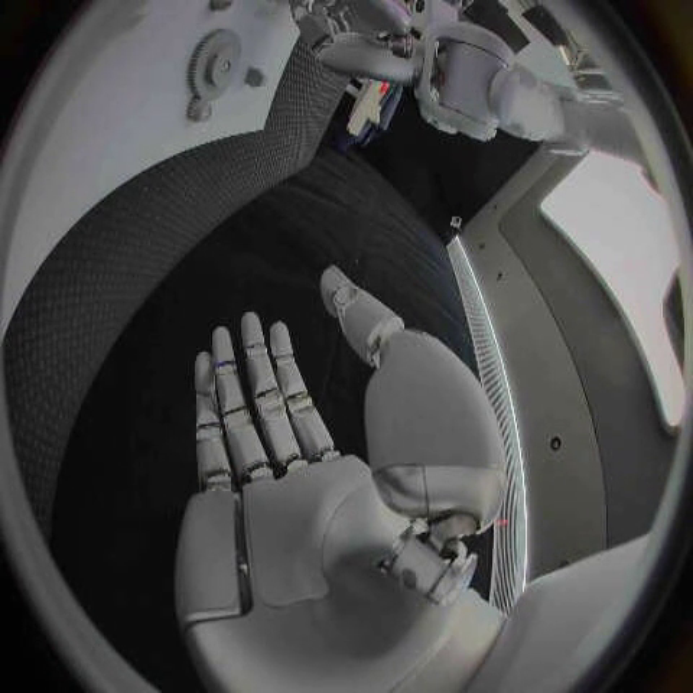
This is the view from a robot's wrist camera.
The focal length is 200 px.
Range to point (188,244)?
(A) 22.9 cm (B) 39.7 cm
(A) 22.9 cm
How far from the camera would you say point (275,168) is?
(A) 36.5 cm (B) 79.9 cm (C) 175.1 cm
(A) 36.5 cm
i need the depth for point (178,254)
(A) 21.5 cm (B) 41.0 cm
(A) 21.5 cm
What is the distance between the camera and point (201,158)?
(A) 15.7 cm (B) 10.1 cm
(A) 15.7 cm
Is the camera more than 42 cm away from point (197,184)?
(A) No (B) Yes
(A) No
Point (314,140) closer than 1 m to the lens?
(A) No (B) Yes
(B) Yes
